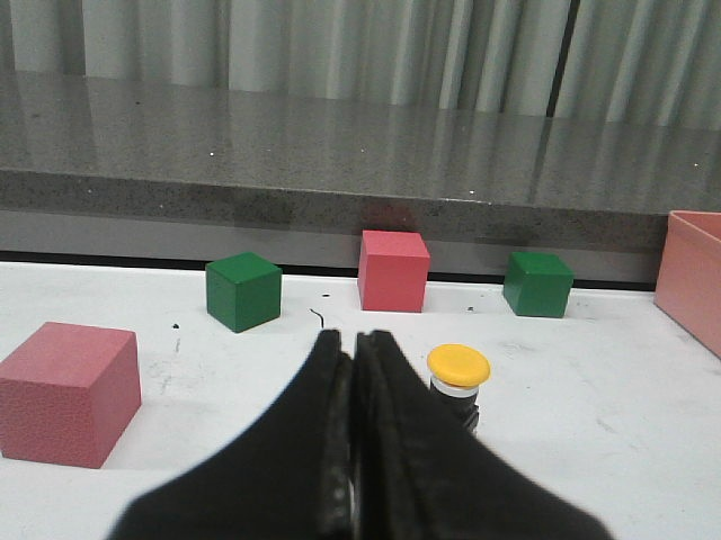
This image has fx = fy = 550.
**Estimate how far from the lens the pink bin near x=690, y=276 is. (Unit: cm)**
Approx. 53.9 cm

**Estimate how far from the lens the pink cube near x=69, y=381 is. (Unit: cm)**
Approx. 31.0 cm

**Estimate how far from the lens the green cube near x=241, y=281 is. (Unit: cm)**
Approx. 46.2 cm

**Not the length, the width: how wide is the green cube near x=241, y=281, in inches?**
Approx. 2.6 in

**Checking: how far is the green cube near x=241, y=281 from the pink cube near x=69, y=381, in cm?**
Approx. 17.1 cm

